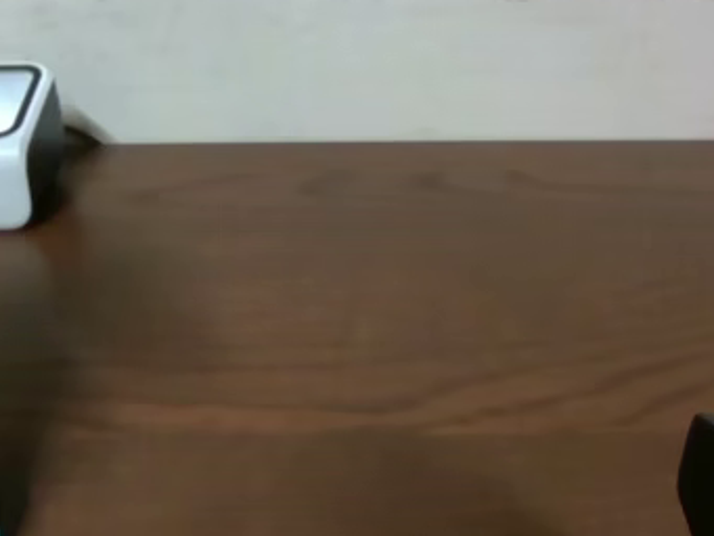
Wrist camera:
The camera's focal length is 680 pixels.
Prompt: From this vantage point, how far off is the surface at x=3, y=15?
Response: 0.529 metres.

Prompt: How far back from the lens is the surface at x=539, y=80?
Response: 0.575 metres.

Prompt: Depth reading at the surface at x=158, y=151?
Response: 0.577 metres.

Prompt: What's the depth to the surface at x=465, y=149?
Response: 0.585 metres.

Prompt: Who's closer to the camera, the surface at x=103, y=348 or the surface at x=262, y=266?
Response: The surface at x=103, y=348.

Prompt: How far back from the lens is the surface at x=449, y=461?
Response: 0.306 metres.

